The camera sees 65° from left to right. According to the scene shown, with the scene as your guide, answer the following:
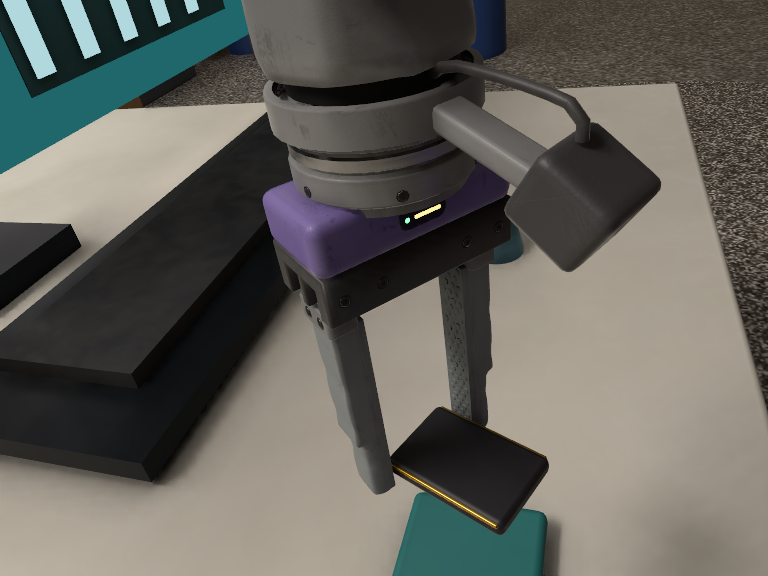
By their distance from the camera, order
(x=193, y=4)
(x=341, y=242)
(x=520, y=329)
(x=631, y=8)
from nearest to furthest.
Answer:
1. (x=341, y=242)
2. (x=520, y=329)
3. (x=193, y=4)
4. (x=631, y=8)

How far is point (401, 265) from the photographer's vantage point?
207 millimetres

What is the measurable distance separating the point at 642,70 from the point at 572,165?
399.5cm

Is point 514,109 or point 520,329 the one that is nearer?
point 520,329

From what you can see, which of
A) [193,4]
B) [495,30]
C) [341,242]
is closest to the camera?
[341,242]

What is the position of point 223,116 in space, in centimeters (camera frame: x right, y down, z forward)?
(-37.1, -39.6, 139.6)

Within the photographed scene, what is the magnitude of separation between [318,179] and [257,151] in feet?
2.891

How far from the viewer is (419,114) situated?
0.166 m

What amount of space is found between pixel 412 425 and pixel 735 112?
3065mm

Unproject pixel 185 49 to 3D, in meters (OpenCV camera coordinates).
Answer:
(-0.384, -0.462, 1.171)

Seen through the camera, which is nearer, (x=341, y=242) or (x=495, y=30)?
(x=341, y=242)

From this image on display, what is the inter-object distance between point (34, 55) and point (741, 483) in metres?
0.973

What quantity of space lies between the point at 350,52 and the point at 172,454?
0.495 metres

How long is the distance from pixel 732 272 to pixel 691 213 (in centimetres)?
134.5

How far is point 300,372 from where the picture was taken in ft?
2.063

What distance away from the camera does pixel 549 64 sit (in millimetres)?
3964

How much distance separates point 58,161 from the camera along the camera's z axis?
1.297 metres

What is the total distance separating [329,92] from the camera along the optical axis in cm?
16.9

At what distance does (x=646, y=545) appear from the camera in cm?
42.7

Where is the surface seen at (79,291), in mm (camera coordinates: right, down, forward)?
(-362, 4, 719)

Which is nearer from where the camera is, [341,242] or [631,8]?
[341,242]

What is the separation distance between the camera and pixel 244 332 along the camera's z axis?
655 mm

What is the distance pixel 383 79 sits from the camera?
16.1 centimetres
